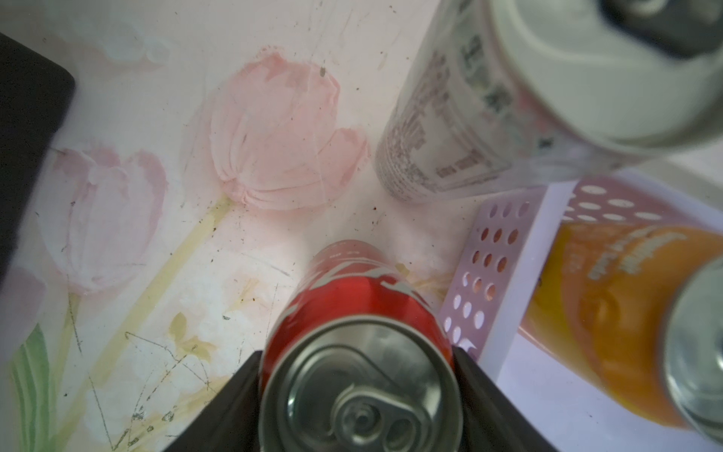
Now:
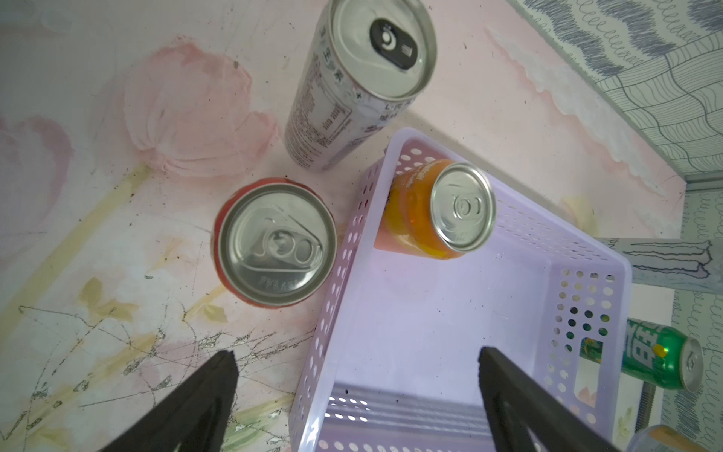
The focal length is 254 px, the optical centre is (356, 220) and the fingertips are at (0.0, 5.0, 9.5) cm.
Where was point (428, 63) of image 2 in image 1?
out of view
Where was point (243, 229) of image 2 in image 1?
[304, 380]
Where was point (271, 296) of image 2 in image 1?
out of view
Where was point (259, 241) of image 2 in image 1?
[326, 409]
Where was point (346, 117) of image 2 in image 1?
[491, 172]
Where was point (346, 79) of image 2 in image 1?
[517, 108]
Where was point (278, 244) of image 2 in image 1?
[355, 418]
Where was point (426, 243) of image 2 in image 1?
[637, 402]
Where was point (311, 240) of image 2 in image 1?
[413, 416]
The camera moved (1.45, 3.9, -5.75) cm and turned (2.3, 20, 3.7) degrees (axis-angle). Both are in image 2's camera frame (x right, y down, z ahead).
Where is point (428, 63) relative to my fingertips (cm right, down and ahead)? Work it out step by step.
Same point in image 1: out of view, so can't triangulate
Estimated depth ≈ 12.2 cm
Right of the camera ≈ 3.4 cm
Down from the camera ≈ -7.0 cm
From the fingertips = (right, down, depth) - fingertips = (3.4, -7.0, 12.2) - (0.0, 5.0, 9.5) = (3.4, -12.0, 2.7) cm
Between the fingers? no
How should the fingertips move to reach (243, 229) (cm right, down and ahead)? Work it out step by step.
Same point in image 1: (304, 380)
Lens distortion: small
Corrected for the turn = (304, 380) rotated by (-2.3, -20, -3.7) degrees = (210, 426)
Disparity in y = 426 - 229 = 197 px
Pixels from centre = 426 - 220 = 206 px
Depth = (focal length × move down - pixels from centre × move ahead) / disparity = (254 × 3.9 - 206 × (-5.75)) / 197 = (990.6 - (-1184.5)) / 197 = 2175.1 / 197 = 11.0 cm
Right of the camera = (x - centre x) × depth / focal length = (243 - 356) × 11.0 / 254 = -4.9 cm
Down from the camera = (y - centre y) × depth / focal length = (229 - 220) × 11.0 / 254 = 0.4 cm
From the fingertips = (right, down, depth) - fingertips = (-4.9, 0.4, 11.0) - (0.0, 5.0, 9.5) = (-4.9, -4.6, 1.5) cm
Between the fingers? no
